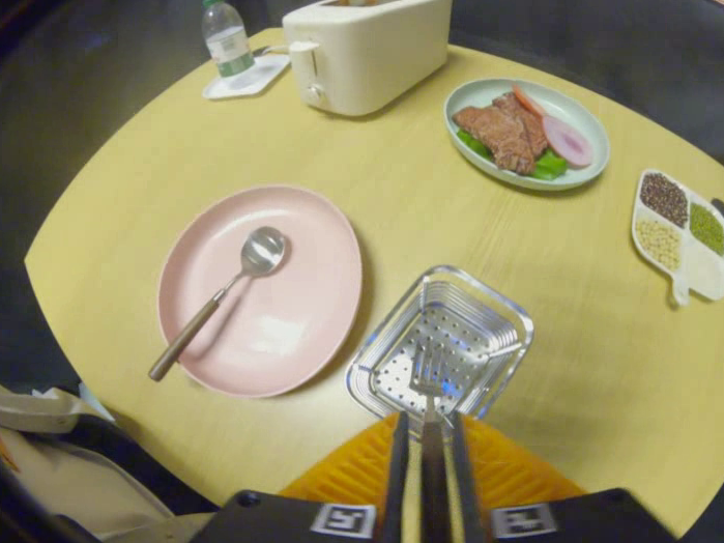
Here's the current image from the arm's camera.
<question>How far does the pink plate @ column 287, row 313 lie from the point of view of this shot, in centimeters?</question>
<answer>29.7</answer>
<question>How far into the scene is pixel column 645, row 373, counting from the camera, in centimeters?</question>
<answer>22.1</answer>
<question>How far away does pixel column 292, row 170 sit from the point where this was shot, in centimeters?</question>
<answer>37.1</answer>
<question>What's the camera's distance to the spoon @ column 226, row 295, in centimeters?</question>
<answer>30.3</answer>
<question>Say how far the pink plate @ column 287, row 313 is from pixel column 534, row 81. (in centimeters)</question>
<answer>50.2</answer>
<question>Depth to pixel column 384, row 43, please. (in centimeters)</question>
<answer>28.6</answer>
